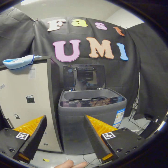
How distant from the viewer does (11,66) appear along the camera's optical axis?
0.183 metres

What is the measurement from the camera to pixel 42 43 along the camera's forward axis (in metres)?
0.668

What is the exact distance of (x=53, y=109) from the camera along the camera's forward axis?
0.294 m

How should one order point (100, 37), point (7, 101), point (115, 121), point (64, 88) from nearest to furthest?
point (7, 101) → point (115, 121) → point (64, 88) → point (100, 37)

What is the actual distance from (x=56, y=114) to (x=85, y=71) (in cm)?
41.8

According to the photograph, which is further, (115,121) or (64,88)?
(64,88)

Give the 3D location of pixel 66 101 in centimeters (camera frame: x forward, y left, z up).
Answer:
(36.7, 8.8, -10.0)

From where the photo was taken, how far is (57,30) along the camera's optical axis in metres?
0.669

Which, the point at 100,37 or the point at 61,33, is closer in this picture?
the point at 61,33

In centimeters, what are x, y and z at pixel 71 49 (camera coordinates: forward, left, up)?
(73.6, 11.7, 43.1)

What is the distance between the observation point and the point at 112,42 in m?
0.807

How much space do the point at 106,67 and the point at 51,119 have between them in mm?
777

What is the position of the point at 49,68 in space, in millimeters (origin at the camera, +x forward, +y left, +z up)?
(269, 131, 71)

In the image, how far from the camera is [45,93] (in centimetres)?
27.8

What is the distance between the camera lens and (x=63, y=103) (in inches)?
13.46

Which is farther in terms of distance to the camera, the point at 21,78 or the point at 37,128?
the point at 21,78

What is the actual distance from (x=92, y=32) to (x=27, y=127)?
1.083 metres

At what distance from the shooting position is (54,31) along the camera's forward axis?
665 mm

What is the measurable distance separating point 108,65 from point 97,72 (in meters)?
0.308

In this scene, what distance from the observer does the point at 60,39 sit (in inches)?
27.53

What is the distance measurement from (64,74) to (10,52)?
0.524 m

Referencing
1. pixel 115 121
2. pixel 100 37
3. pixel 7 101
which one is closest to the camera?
pixel 7 101

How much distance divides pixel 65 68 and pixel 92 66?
218mm
